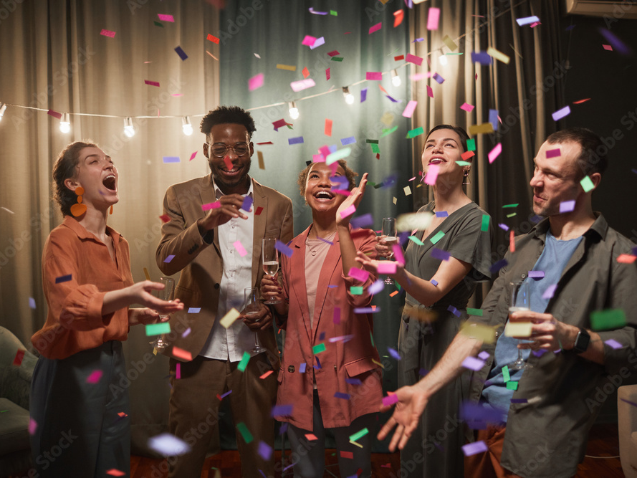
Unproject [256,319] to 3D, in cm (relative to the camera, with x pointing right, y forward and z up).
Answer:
(-27, 221, -35)

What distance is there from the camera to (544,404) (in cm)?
151

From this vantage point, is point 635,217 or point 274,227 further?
point 635,217

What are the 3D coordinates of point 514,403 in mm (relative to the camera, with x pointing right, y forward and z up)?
(614, 1559, -513)

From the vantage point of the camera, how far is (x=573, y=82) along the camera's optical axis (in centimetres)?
379

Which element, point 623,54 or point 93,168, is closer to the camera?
point 93,168

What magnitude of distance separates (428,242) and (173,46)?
2.58 meters

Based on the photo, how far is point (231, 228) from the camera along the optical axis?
2448 millimetres

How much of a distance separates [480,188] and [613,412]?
207 centimetres

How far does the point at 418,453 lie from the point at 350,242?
0.97 metres

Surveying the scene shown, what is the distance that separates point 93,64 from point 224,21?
99 centimetres

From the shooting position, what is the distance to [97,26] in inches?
144

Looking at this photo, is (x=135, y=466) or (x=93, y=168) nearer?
(x=93, y=168)

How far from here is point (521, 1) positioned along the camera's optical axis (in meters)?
3.53

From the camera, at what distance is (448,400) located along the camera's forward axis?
6.80 ft

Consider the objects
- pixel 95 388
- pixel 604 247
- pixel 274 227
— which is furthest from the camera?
pixel 274 227

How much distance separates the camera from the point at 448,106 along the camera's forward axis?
11.7ft

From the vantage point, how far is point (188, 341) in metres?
2.25

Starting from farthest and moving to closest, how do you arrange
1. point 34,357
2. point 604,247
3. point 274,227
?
point 34,357 > point 274,227 > point 604,247

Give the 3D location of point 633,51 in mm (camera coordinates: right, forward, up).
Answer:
(2390, 3763, 1421)

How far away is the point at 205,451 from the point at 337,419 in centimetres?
65

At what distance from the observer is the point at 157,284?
177 centimetres

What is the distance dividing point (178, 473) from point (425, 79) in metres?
2.92
